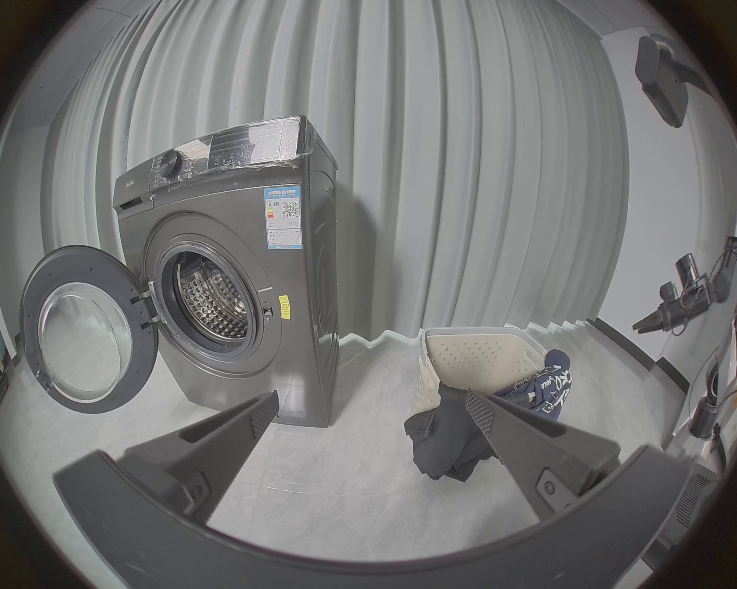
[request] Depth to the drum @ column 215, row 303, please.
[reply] approximately 62.9cm
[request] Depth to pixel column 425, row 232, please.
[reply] approximately 84.5cm
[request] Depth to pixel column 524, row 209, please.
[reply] approximately 77.6cm
